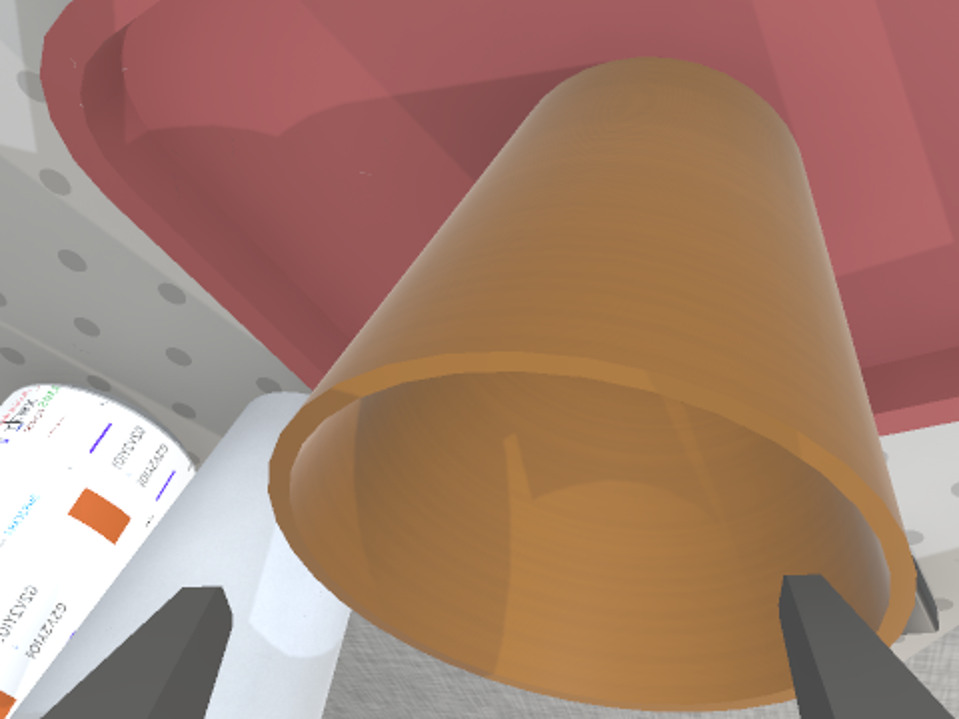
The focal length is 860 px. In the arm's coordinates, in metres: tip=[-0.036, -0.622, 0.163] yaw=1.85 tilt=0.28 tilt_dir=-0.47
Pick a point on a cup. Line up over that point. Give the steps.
Cup: pixel (596, 480)
Where the gripper would land: (614, 178)
Gap right in the image ≈ 0.004 m
Gap up in the image ≈ -0.040 m
Image right, in the arm's axes = (cos(yaw), sin(yaw)) = (cos(1.85), sin(1.85)) = (-0.276, 0.961)
Image up, in the arm's axes = (-sin(yaw), cos(yaw)) = (-0.961, -0.276)
Move = gap right × image right + gap up × image up = 0.004 × (-0.276, 0.961) + (-0.040) × (-0.961, -0.276) = (0.037, 0.015) m
Goal = tip + move = (-0.036, -0.622) + (0.037, 0.015) = (0.001, -0.607) m
Distance to move = √(0.037² + 0.015²) = 0.040 m
Lined up already (within 0.02 m)? 0.040 ≥ 0.02, so no
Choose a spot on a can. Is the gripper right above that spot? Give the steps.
Can: pixel (38, 536)
Where the gripper would land: (614, 178)
Gap right in the image ≈ -0.154 m
Gap up in the image ≈ -0.106 m
Image right, in the arm's axes = (cos(yaw), sin(yaw)) = (cos(1.85), sin(1.85)) = (-0.276, 0.961)
Image up, in the arm's axes = (-sin(yaw), cos(yaw)) = (-0.961, -0.276)
Move = gap right × image right + gap up × image up = -0.154 × (-0.276, 0.961) + (-0.106) × (-0.961, -0.276) = (0.144, -0.119) m
Goal = tip + move = (-0.036, -0.622) + (0.144, -0.119) = (0.108, -0.741) m
Distance to move = √(0.144² + (-0.119)²) = 0.187 m
Lined up (within 0.02 m)? 0.187 ≥ 0.02, so no
